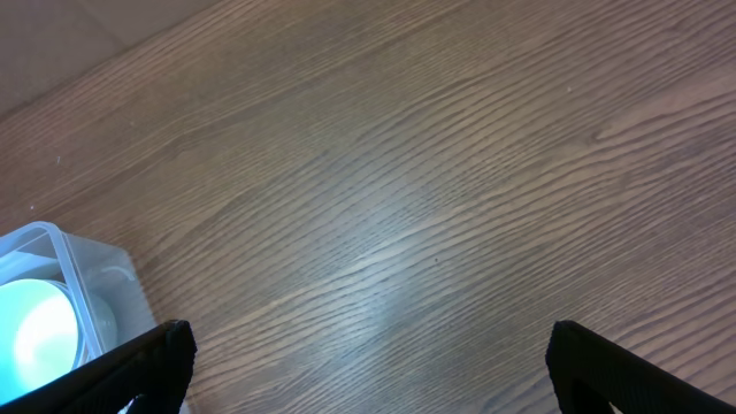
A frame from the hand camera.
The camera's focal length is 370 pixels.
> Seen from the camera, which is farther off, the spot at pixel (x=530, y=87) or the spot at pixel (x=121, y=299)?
spot at pixel (x=530, y=87)
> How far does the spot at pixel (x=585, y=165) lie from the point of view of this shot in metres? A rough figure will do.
0.37
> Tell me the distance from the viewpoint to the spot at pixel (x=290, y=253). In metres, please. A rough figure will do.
0.38
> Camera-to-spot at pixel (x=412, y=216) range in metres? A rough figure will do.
0.38
